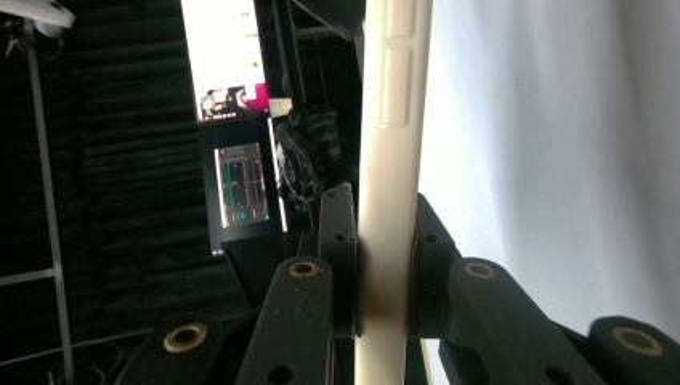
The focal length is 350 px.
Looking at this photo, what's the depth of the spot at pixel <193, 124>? Close to 1.842 meters.
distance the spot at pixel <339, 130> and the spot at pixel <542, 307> Looks like 0.917 meters.
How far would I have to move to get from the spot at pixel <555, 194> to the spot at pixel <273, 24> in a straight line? About 1.732 meters, straight-line.
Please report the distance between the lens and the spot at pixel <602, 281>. The camera is 0.144 meters from the spot at pixel <602, 281>.
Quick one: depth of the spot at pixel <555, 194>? I'd estimate 0.163 meters.
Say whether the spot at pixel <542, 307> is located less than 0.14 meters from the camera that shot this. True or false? False
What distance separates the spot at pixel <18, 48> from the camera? Roughly 1.817 meters.
